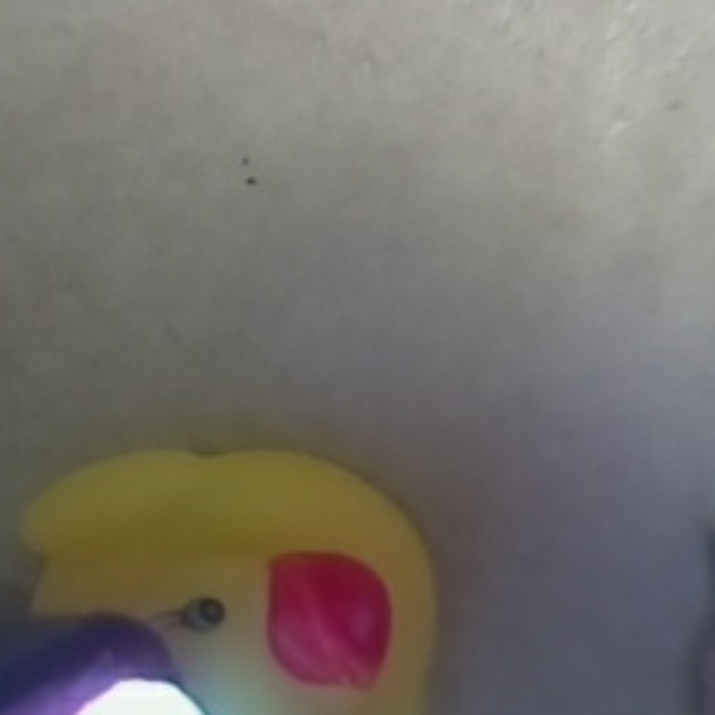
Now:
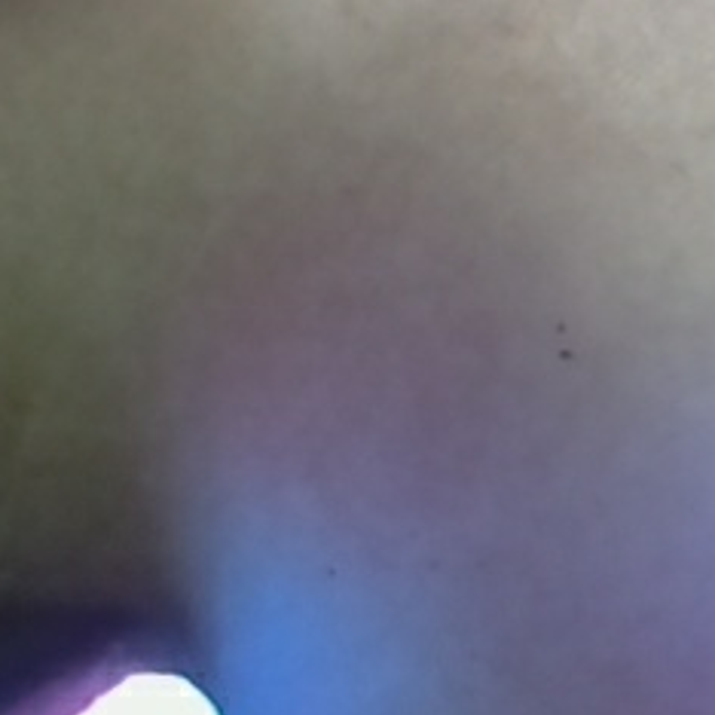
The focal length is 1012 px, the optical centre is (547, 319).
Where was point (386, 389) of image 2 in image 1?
[117, 219]
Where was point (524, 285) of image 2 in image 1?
[211, 131]
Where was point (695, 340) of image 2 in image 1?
[345, 162]
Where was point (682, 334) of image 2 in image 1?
[335, 158]
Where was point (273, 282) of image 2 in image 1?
[23, 144]
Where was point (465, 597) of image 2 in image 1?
[196, 375]
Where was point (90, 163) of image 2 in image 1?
out of view
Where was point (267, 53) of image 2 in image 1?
out of view
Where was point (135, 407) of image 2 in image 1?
out of view
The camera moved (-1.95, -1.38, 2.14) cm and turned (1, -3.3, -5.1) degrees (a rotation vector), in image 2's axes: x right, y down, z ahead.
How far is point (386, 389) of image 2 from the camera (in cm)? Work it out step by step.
Match in image 1: (117, 219)
Lens distortion: small
Corrected for the turn = (117, 219) rotated by (-1, 3.3, 5.1) degrees = (194, 204)
Parallax in x = 194 - 386 = -192 px
Pixels from centre = 194 - 547 = -353 px
Depth = (focal length × move right - pixels from centre × move ahead) / parallax = (1012 × (-1.95) - (-353) × 2.14) / (-192) = (-1973.4 - (-755.42)) / (-192) = -1217.98 / (-192) = 6.3 cm
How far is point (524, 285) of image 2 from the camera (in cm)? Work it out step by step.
Match in image 1: (211, 131)
Lens distortion: small
Corrected for the turn = (211, 131) rotated by (-1, 3.3, 5.1) degrees = (292, 126)
Parallax in x = 292 - 524 = -232 px
Pixels from centre = 292 - 547 = -255 px
Depth = (focal length × move right - pixels from centre × move ahead) / parallax = (1012 × (-1.95) - (-255) × 2.14) / (-232) = (-1973.4 - (-545.7)) / (-232) = -1427.7 / (-232) = 6.2 cm
